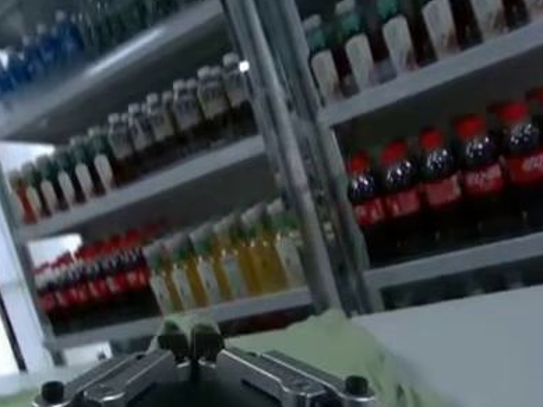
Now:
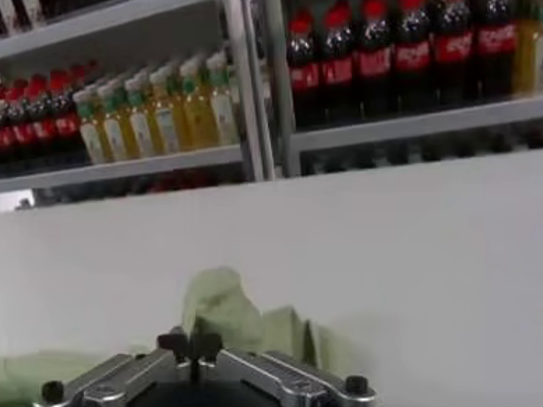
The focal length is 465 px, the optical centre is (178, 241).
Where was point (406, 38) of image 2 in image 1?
[473, 163]
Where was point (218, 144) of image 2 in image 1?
[287, 287]
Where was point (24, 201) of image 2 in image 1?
[100, 355]
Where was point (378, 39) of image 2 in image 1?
[442, 168]
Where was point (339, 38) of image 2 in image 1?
[399, 172]
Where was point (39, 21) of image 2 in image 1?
[112, 188]
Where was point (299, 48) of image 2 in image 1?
[358, 185]
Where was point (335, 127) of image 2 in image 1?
[412, 260]
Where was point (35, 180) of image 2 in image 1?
[110, 333]
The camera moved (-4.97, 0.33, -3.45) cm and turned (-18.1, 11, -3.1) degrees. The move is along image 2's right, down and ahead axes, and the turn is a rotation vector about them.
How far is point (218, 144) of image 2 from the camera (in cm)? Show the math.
Match in image 1: (287, 287)
Lens distortion: small
Without the rotation = (287, 287) rotated by (18.1, -11, 3.1) degrees = (198, 142)
Parallax in x = 198 − 218 = -20 px
Pixels from centre = 198 − 178 = 20 px
Depth = (focal length × move right − pixels from centre × move ahead) ÷ parallax = (465 × (-4.97) − 20 × (-3.45)) ÷ (-20) = (-2311.05 − (-69)) ÷ (-20) = -2242.05 ÷ (-20) = 112.1 cm
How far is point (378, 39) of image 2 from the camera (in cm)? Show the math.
Match in image 1: (442, 168)
Lens distortion: small
Without the rotation = (442, 168) rotated by (18.1, -11, 3.1) degrees = (360, 31)
Parallax in x = 360 − 378 = -18 px
Pixels from centre = 360 − 178 = 182 px
Depth = (focal length × move right − pixels from centre × move ahead) ÷ parallax = (465 × (-4.97) − 182 × (-3.45)) ÷ (-18) = (-2311.05 − (-627.9)) ÷ (-18) = -1683.15 ÷ (-18) = 93.5 cm
